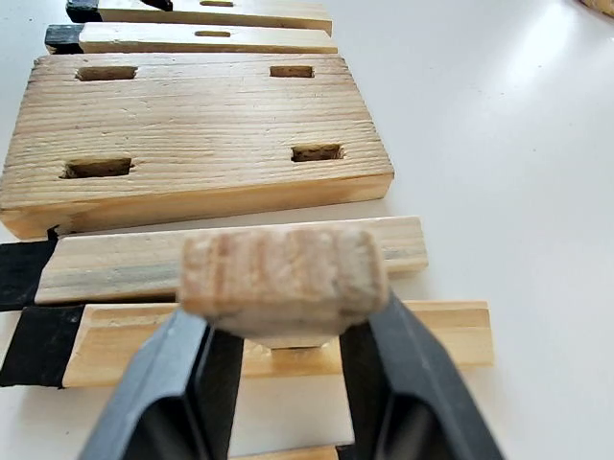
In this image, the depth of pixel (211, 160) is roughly 0.140 m.
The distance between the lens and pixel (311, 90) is 0.170 m.
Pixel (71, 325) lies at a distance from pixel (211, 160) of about 0.088 m.
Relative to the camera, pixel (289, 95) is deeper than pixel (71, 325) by 0.058 m.
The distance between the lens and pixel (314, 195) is 0.150 m.
